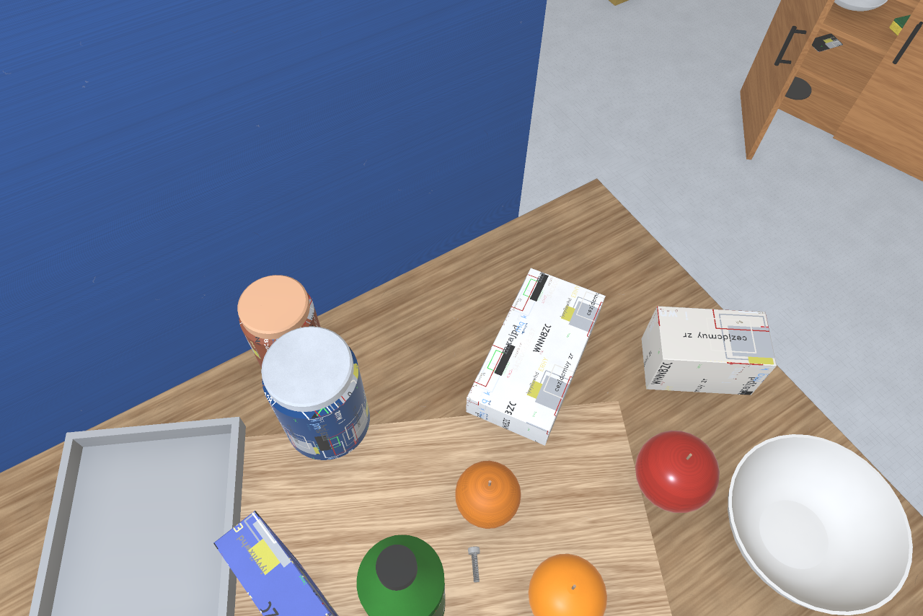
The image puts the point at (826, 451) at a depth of 68.8 centimeters.
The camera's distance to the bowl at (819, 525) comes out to 69.3 centimeters.
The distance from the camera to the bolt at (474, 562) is 66.5 centimeters.
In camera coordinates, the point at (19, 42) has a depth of 57.7 centimeters.
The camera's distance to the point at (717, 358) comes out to 71.3 centimeters.
